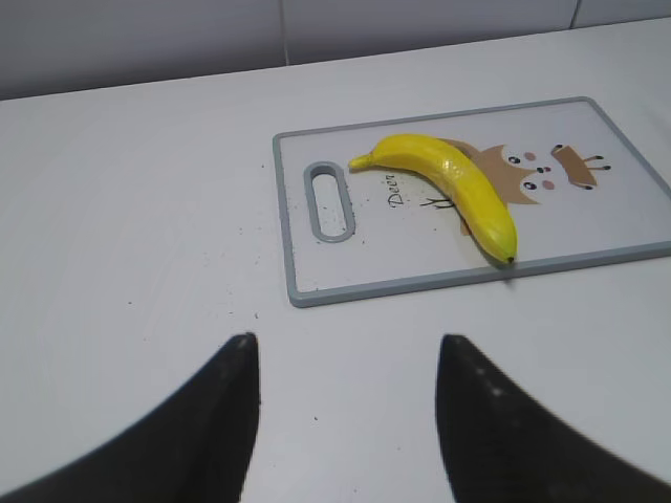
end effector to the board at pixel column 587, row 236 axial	32.9 cm
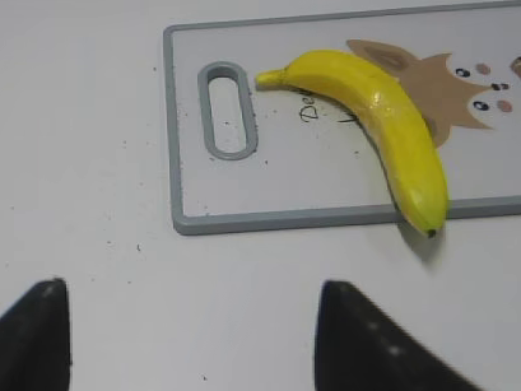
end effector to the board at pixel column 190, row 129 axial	36.8 cm
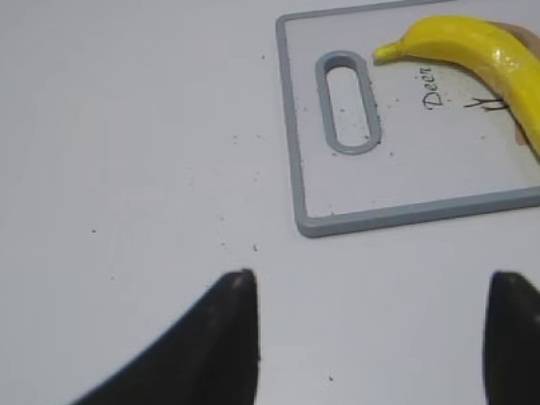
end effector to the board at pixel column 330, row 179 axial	31.1 cm
